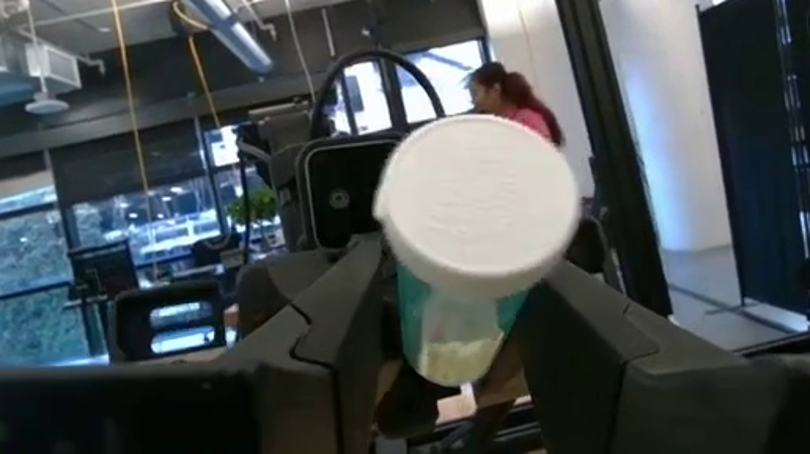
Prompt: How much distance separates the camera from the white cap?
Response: 6.1 cm

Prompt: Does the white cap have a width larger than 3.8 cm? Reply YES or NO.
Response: NO

